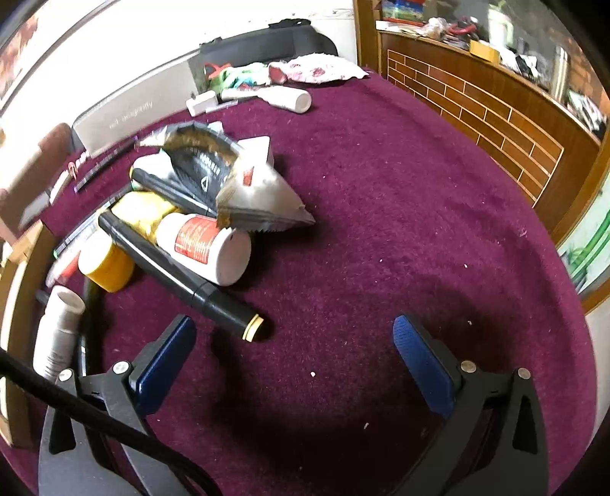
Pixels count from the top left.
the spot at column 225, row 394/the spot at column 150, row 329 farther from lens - the spot at column 150, row 329
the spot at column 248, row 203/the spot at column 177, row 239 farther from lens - the spot at column 177, row 239
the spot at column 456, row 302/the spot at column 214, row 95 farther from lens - the spot at column 214, row 95
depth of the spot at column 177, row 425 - 8.9 cm
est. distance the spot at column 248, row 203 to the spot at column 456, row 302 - 12.2 cm
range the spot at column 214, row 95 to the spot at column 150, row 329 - 35.0 cm
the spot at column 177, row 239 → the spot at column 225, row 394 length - 8.7 cm
